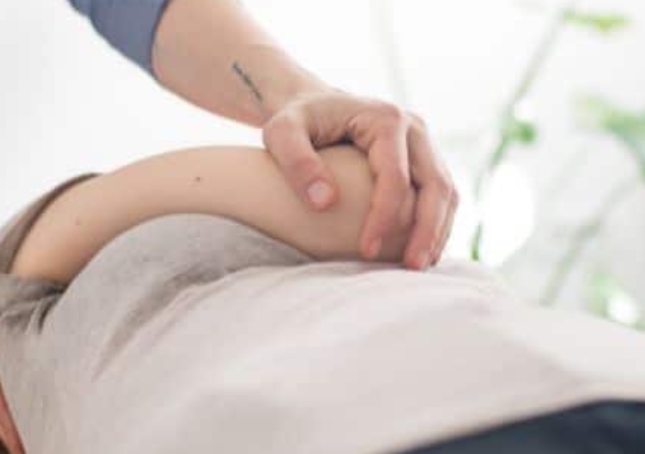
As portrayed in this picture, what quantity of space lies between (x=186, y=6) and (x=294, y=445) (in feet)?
3.21

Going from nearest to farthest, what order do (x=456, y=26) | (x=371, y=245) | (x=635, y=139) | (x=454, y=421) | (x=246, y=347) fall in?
1. (x=454, y=421)
2. (x=246, y=347)
3. (x=371, y=245)
4. (x=635, y=139)
5. (x=456, y=26)

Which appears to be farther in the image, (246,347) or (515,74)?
(515,74)

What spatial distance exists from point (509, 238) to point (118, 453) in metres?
2.02

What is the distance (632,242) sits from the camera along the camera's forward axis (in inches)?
148

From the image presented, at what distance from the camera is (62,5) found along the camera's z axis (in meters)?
2.86

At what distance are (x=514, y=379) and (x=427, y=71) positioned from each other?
2.66m

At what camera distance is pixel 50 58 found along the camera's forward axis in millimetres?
2873

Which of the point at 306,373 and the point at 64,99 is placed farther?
the point at 64,99

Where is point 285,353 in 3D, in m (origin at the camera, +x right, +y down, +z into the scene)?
(-0.02, 0.07, 0.83)

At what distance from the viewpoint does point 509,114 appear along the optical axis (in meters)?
2.85

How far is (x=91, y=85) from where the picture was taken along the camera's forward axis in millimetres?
2919

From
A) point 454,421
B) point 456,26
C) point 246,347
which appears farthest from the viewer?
point 456,26

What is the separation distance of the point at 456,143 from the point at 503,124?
1.40 feet

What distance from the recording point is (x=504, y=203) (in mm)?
2836

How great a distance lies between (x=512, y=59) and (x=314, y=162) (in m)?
2.39

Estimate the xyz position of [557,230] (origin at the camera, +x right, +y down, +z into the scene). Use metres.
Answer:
(0.56, 0.01, 3.60)

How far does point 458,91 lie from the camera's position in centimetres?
343

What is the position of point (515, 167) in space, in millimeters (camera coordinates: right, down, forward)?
(446, -138, 3476)

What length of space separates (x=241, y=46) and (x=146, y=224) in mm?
452

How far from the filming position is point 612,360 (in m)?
0.79

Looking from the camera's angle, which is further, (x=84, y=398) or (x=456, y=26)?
(x=456, y=26)

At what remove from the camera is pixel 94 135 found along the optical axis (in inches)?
116
